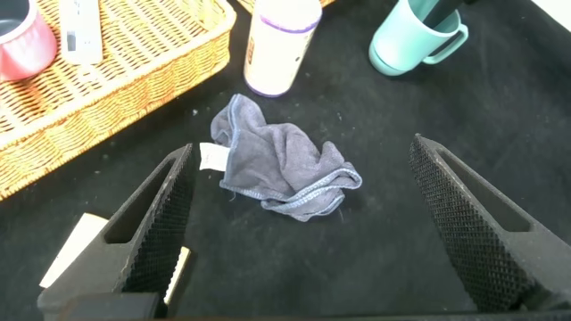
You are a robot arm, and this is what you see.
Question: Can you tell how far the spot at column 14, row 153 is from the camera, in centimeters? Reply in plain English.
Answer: 22.7 cm, roughly.

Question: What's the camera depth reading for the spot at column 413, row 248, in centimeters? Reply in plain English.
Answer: The spot at column 413, row 248 sits about 31.7 cm away.

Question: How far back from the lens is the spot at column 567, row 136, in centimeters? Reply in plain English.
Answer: Roughly 45.3 cm from the viewpoint.

